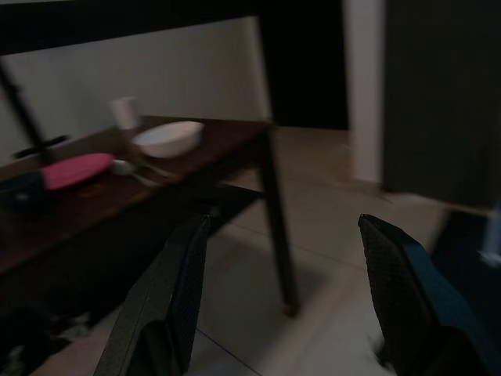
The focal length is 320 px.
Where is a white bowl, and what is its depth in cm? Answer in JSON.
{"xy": [178, 141], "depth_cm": 69.3}
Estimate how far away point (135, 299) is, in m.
0.073
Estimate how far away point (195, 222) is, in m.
0.103
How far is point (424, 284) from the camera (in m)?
0.074
